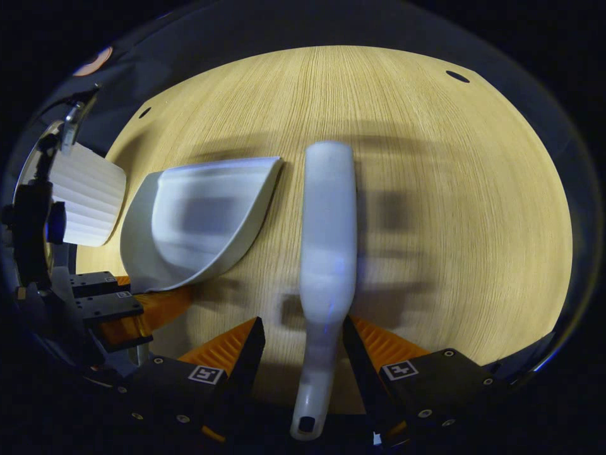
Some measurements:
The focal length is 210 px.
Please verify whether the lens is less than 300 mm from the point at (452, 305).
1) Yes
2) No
1)
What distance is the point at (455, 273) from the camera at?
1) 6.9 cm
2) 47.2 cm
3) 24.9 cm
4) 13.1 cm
4)
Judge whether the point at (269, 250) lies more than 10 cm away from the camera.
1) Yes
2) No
1)
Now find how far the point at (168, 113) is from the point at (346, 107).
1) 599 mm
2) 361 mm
2)
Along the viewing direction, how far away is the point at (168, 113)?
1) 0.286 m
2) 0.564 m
1)
